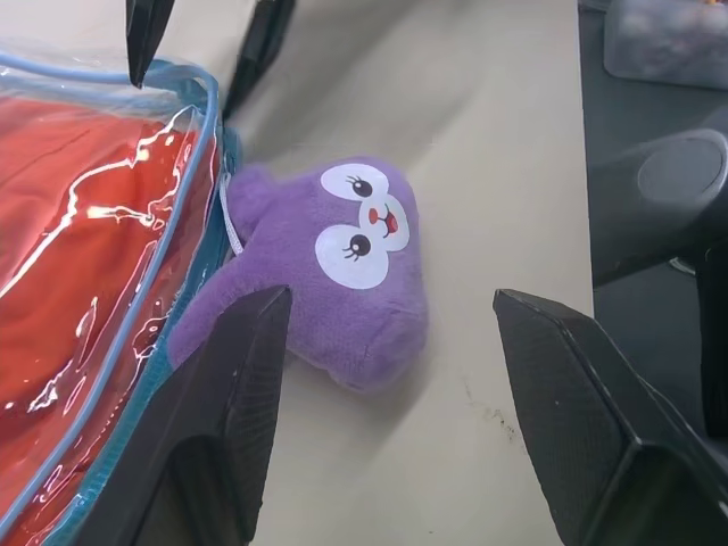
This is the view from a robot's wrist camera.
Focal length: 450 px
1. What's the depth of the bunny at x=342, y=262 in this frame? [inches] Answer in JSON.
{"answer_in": 6}
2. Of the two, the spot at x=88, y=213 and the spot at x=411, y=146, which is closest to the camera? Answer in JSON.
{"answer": "spot at x=88, y=213"}
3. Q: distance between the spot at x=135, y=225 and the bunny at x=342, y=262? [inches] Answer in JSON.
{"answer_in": 3}
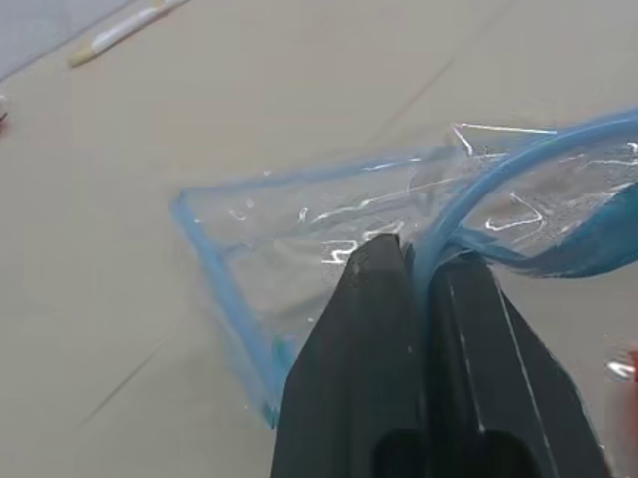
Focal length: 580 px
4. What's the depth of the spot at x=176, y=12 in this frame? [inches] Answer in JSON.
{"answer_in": 27}
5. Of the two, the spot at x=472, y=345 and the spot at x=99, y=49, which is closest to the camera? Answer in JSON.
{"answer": "spot at x=472, y=345"}
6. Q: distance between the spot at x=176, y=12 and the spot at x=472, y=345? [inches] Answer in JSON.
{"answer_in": 28}
